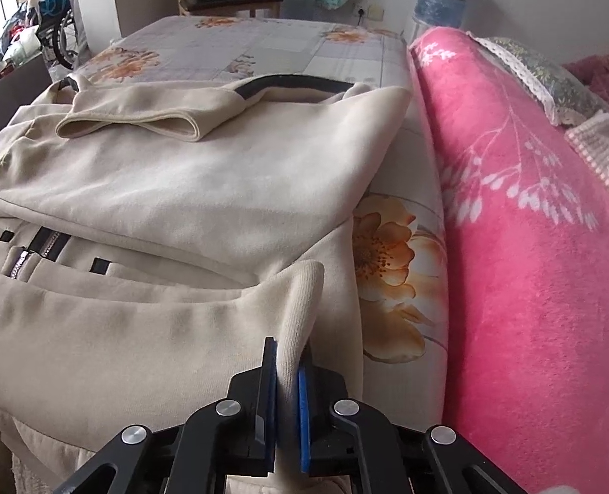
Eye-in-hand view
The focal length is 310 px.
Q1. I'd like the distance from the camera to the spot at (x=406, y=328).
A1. 15.1cm

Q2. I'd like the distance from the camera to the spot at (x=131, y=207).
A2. 16.8cm

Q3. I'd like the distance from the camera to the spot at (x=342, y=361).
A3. 11.9cm

